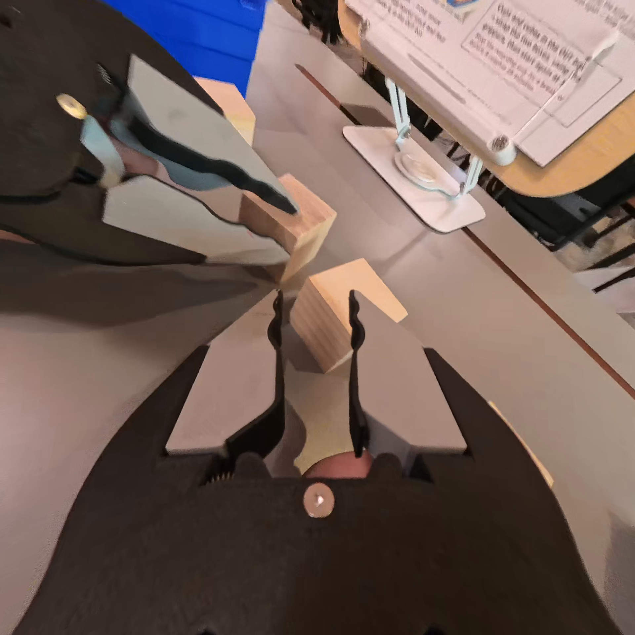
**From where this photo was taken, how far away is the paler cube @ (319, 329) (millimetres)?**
Maybe 172mm.

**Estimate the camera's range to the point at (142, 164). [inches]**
It's about 5.3in away.

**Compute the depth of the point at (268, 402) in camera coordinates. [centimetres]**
Depth: 7.3cm.

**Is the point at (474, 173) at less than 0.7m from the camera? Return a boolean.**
true

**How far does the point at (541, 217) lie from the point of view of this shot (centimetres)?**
I'd estimate 144.9cm.

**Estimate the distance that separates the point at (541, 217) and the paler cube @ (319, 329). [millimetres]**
approx 1851mm

